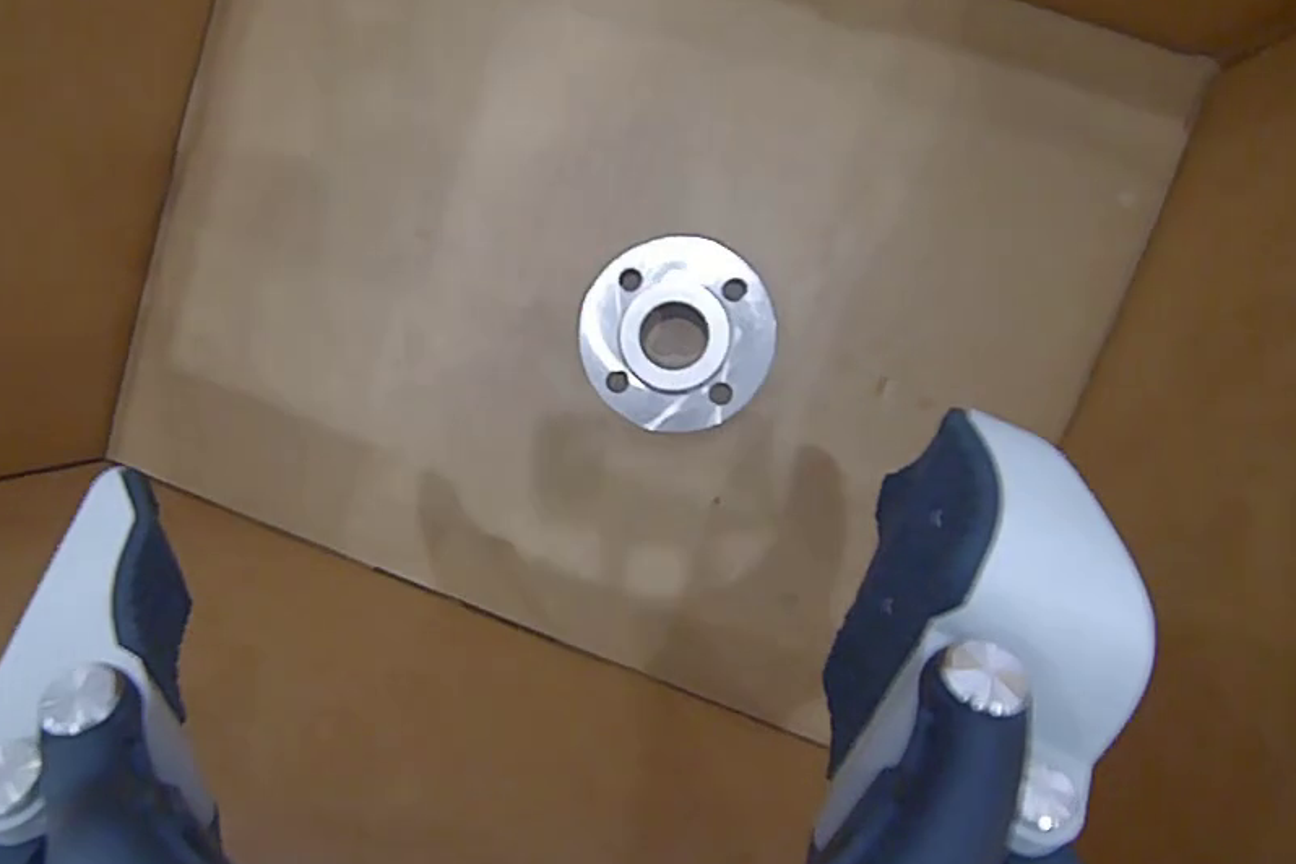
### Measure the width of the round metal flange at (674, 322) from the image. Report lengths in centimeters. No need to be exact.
6 cm

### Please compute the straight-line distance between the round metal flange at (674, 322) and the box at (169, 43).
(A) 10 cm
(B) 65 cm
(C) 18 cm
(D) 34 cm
(C) 18 cm

